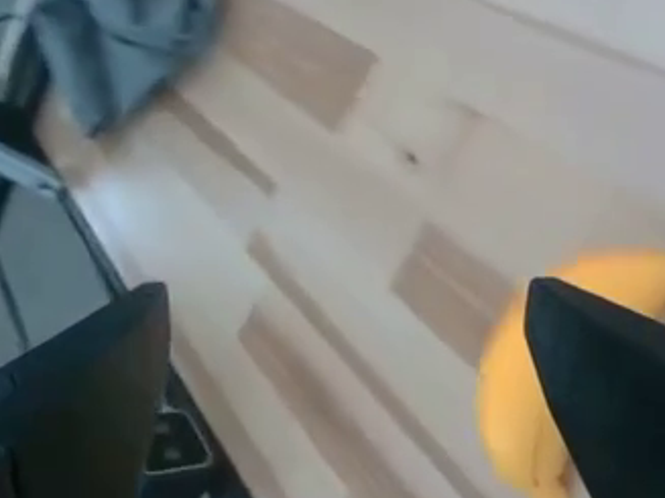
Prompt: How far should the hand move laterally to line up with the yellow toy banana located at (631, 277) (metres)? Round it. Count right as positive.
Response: +0.10

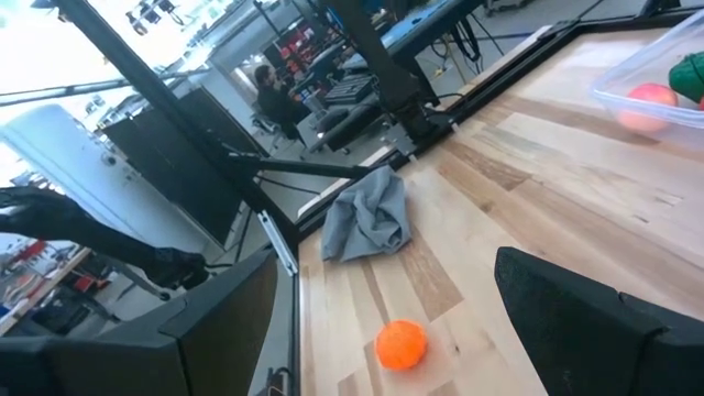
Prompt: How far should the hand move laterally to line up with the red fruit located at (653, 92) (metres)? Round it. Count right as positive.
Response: +0.32

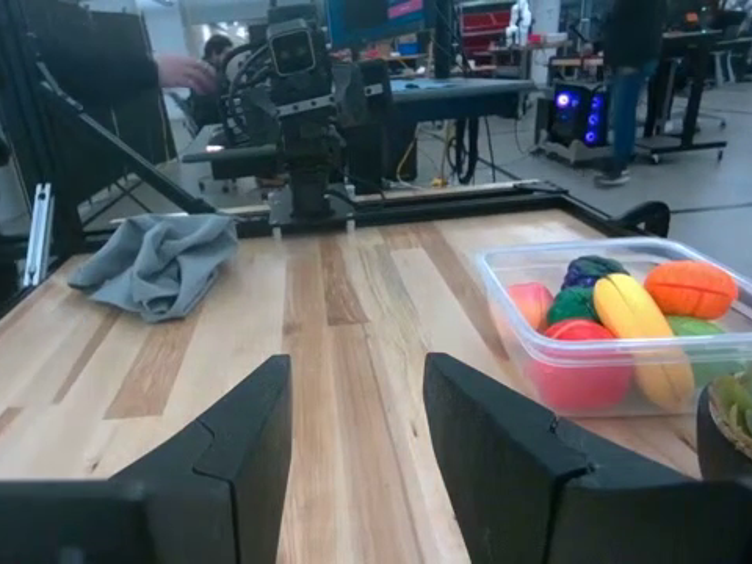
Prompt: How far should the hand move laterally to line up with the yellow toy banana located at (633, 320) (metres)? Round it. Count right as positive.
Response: +0.20

